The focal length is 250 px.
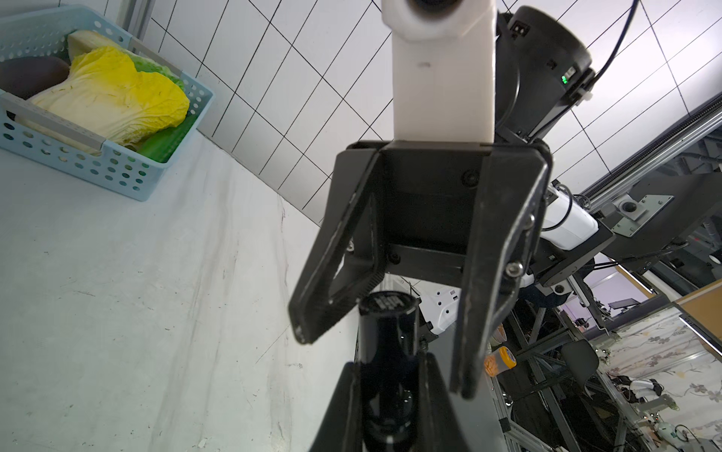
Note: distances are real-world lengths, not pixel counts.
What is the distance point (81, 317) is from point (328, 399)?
32.0 cm

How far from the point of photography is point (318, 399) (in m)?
0.39

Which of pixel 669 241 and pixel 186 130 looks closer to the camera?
pixel 186 130

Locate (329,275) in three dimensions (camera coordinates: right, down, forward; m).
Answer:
(-0.018, 0.018, 0.102)

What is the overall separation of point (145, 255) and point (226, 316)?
12.9cm

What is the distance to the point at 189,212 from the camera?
42.1cm

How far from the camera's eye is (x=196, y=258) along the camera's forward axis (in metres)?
0.38

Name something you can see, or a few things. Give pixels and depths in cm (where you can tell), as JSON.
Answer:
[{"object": "black lipstick", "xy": [386, 336]}, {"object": "light blue basket", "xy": [116, 174], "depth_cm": 33.6}, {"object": "yellow-and-green cabbage", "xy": [116, 94], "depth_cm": 35.8}]

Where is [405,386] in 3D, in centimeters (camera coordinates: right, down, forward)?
(1.0, 4.5, 7.7)

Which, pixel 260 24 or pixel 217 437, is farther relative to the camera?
pixel 260 24

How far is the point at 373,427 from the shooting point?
75mm

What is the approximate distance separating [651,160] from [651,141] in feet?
0.14

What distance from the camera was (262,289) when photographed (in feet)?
1.43

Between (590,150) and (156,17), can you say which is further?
(590,150)

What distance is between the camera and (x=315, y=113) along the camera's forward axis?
0.60 metres

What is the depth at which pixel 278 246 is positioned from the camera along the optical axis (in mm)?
523

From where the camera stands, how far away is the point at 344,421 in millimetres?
65

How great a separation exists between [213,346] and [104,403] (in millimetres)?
102
